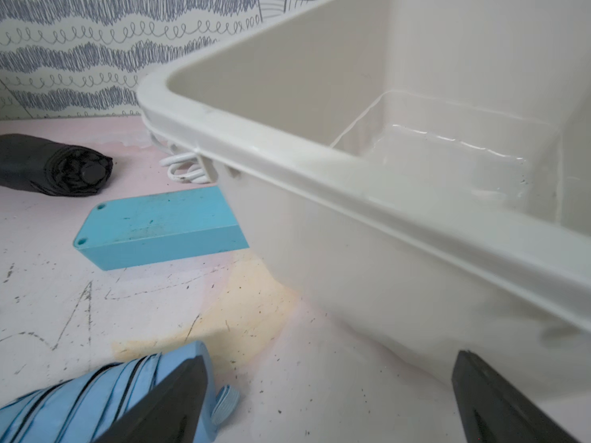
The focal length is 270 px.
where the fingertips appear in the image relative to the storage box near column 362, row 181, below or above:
Below
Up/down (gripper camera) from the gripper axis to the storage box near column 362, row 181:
Up
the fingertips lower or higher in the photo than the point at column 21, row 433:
Higher
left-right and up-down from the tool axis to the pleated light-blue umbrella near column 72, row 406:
Left 5 inches / down 2 inches
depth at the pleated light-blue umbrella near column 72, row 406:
5 inches
